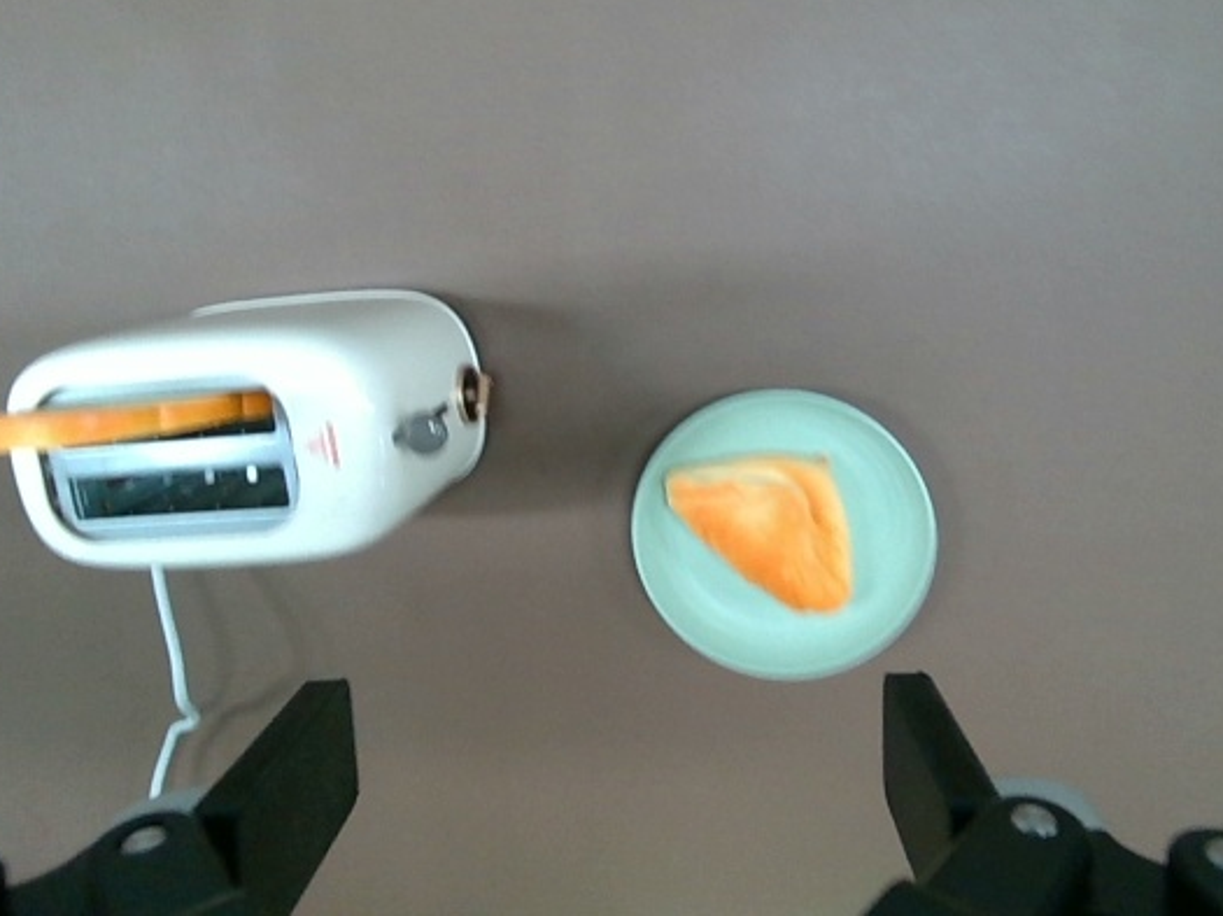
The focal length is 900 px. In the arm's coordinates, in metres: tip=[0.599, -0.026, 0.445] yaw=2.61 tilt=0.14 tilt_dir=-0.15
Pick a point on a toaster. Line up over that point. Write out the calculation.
Toaster: pixel (371, 420)
Going straight down, the gripper lands at: (757, 316)
Gap right in the image ≈ -0.195 m
Gap up in the image ≈ -0.032 m
Image right, in the arm's axes = (cos(yaw), sin(yaw)) = (cos(2.61), sin(2.61)) = (-0.862, 0.507)
Image up, in the arm's axes = (-sin(yaw), cos(yaw)) = (-0.507, -0.862)
Move = gap right × image right + gap up × image up = -0.195 × (-0.862, 0.507) + (-0.032) × (-0.507, -0.862) = (0.184, -0.071) m
Target = tip + move = (0.599, -0.026) + (0.184, -0.071) = (0.783, -0.097) m
Length of the move = √(0.184² + (-0.071)²) = 0.197 m
Lined up before the move (within 0.02 m)? 0.197 ≥ 0.02, so no
